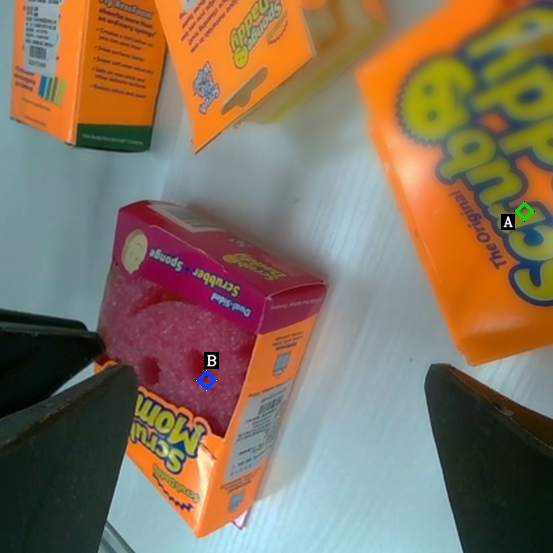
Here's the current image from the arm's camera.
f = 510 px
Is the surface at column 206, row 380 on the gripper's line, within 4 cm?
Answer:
No.
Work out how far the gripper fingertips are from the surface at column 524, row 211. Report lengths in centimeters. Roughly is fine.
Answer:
Distance is 8 cm.
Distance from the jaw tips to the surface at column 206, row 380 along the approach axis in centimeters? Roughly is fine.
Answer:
That'd be 4 cm.
